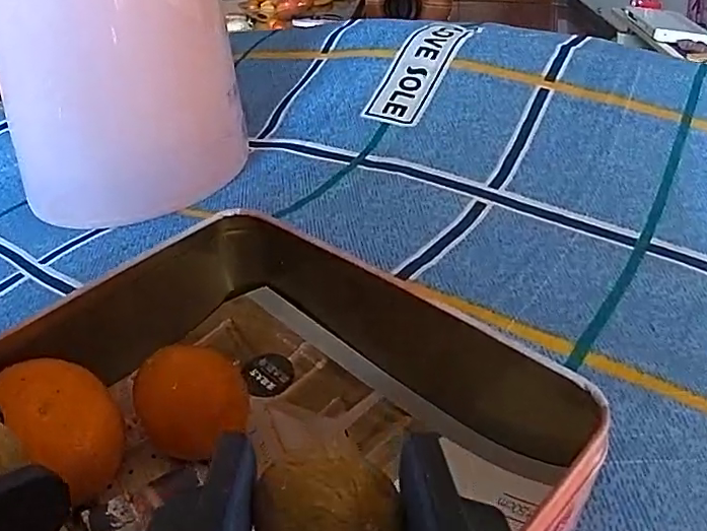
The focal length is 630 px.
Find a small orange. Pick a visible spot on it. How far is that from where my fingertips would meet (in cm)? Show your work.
Where the fingertips would meet: at (327, 463), depth ≈ 12.9 cm
Small orange: at (189, 391), depth ≈ 17.5 cm
Forward = object depth − fingertip depth = 17.5 − 12.9 = 4.6 cm
Right of the fingertips ≈ -3.9 cm
Down from the fingertips ≈ -0.8 cm
Straight-line distance = √(forward² + right² + down²) = √(4.6² + (-3.9)² + (-0.8)²) = 6.1 cm
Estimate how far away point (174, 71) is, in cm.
28.8
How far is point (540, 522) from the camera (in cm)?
11.3
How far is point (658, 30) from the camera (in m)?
1.653
